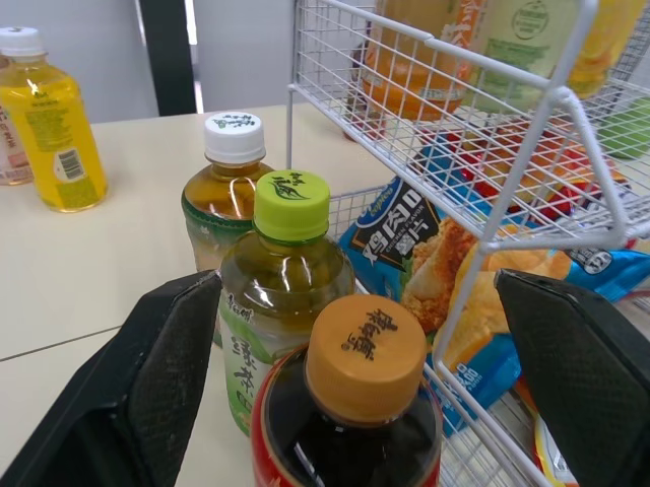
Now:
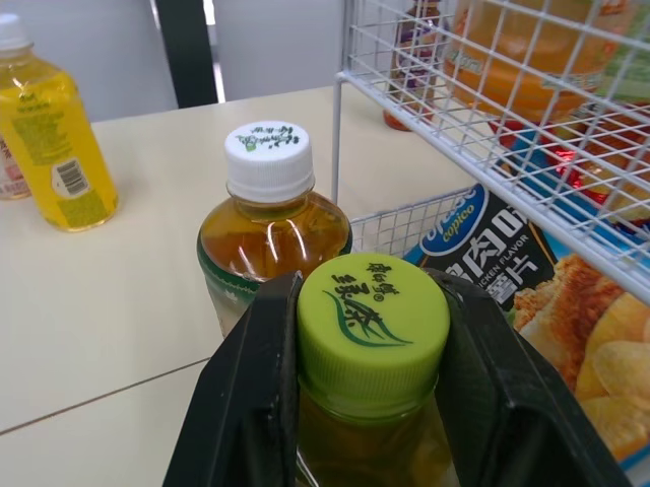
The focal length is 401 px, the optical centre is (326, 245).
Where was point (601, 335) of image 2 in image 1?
[464, 269]
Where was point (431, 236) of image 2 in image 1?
[363, 214]
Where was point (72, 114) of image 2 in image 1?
[75, 111]
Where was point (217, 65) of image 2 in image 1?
[198, 83]
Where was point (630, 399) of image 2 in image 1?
[478, 308]
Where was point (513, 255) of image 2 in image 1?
[414, 220]
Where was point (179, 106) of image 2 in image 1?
[160, 114]
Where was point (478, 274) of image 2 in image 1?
[391, 236]
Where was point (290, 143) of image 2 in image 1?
[249, 125]
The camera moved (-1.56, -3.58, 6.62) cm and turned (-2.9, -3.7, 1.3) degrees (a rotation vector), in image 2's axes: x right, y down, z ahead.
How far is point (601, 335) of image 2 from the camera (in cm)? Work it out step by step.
Match in image 1: (464, 269)
Lens distortion: small
Corrected for the turn = (464, 269) rotated by (2.9, 3.7, -1.3) degrees = (494, 246)
Disparity in x = 494 - 601 = -107 px
Pixels from centre = 494 - 326 = 168 px
Depth = (focal length · move right - pixels from centre · move ahead) / disparity = (401 · (-1.56) - 168 · 6.62) / (-107) = (-625.56 - 1112.16) / (-107) = -1737.72 / (-107) = 16.2 cm
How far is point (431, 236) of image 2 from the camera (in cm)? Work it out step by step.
Match in image 1: (363, 214)
Lens distortion: small
Corrected for the turn = (363, 214) rotated by (2.9, 3.7, -1.3) degrees = (389, 192)
Disparity in y = 192 - 236 = -44 px
Pixels from centre = 192 - 245 = -53 px
Depth = (focal length · move down - pixels from centre · move ahead) / disparity = (401 · (-3.58) - (-53) · 6.62) / (-44) = (-1435.58 - (-350.86)) / (-44) = -1084.72 / (-44) = 24.7 cm
